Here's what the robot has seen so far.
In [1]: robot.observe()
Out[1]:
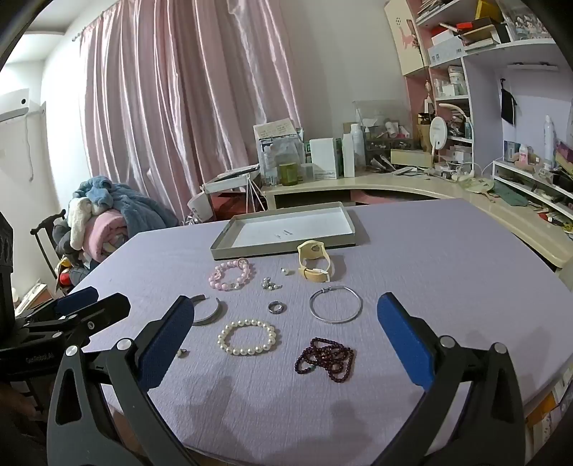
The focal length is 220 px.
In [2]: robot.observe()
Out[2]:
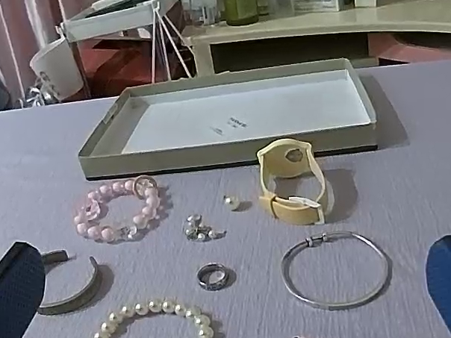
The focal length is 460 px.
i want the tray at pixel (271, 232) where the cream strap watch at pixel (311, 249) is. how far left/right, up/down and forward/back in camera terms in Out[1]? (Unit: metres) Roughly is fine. Right 0.08 meters, down 0.03 meters, back 0.15 meters.
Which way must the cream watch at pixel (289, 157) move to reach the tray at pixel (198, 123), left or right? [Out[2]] Left.
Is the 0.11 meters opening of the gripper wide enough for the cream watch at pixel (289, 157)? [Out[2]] Yes.
